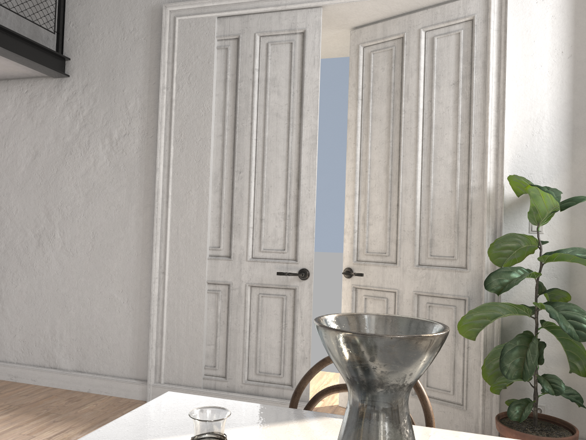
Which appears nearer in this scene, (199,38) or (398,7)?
(398,7)

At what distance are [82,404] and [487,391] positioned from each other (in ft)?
8.96

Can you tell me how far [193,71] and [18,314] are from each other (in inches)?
95.0

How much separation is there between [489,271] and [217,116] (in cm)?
213

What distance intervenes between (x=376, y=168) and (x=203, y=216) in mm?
1296

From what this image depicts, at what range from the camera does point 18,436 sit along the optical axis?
3.00 meters

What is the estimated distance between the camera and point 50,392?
3.83m

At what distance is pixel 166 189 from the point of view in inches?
148

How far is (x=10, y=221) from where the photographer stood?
418 cm

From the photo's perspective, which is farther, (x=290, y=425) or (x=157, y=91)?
(x=157, y=91)

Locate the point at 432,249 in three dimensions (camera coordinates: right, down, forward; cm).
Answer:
(92, 17, 334)

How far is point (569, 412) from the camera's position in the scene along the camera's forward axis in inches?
115

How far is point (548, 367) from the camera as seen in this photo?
2973 mm

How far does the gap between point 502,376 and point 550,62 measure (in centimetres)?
187

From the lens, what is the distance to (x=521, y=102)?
10.0 ft

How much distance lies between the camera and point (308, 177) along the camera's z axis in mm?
3464

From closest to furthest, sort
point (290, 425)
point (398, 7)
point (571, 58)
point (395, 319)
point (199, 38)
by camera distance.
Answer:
point (395, 319)
point (290, 425)
point (571, 58)
point (398, 7)
point (199, 38)

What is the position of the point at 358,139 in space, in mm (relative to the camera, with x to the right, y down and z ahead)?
(483, -624, 3738)

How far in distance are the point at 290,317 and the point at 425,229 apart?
1085 mm

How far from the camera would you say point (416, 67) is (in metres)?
3.45

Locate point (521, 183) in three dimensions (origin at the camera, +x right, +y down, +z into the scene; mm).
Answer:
(1312, -234, 2919)

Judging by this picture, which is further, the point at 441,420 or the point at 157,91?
the point at 157,91

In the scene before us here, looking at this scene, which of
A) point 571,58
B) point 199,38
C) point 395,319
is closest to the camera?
point 395,319
